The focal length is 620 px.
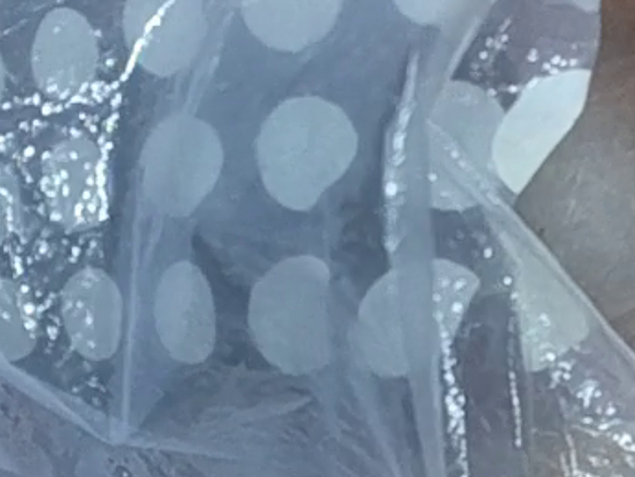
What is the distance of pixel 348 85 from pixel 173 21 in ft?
0.201

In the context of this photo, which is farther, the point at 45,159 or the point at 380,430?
the point at 45,159

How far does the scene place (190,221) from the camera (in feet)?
0.579

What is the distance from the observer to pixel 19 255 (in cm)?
19.2

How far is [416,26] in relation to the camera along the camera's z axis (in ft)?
0.546

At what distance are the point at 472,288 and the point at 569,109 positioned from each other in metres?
0.059

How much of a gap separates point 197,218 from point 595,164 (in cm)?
11.4

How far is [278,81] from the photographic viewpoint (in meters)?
0.172

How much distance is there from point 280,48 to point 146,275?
0.076m

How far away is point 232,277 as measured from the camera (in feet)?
0.566

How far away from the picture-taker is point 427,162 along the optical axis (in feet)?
0.535

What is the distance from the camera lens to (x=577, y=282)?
0.528ft

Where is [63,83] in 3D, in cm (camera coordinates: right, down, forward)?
(-8.5, -5.0, 19.0)

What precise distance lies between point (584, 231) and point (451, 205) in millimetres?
39

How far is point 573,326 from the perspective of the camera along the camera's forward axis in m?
0.155

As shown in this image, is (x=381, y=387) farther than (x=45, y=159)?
No

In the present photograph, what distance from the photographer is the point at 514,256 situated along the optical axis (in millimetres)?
159

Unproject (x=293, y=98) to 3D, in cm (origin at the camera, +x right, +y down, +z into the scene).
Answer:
(-0.7, -3.9, 17.1)

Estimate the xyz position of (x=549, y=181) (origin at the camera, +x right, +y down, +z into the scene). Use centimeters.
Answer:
(6.5, -1.7, 16.6)

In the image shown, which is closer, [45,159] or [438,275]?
[438,275]

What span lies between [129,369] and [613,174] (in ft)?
0.509
